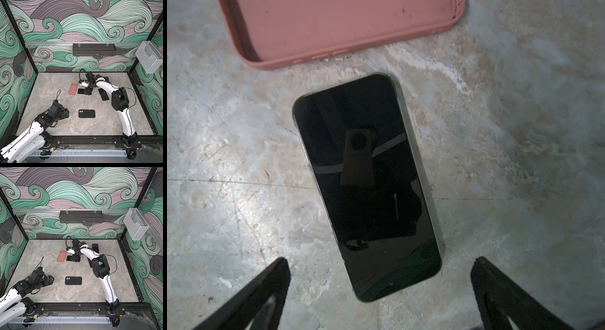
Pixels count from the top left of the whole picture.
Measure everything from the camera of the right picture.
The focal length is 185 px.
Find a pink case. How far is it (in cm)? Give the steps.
Position in the image: (342, 25)
Edge pixels: (229, 35), (430, 35)
Size in the image = 430 - 229 = 201 px
Real size: about 12.6 cm
Distance = focal length * real size / size in the image = 185 * 12.6 / 201 = 11.6 cm
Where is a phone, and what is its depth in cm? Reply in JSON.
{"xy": [367, 186], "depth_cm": 13.1}
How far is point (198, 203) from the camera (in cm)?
12.8
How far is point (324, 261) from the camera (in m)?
0.14
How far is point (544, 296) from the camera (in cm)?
16.9
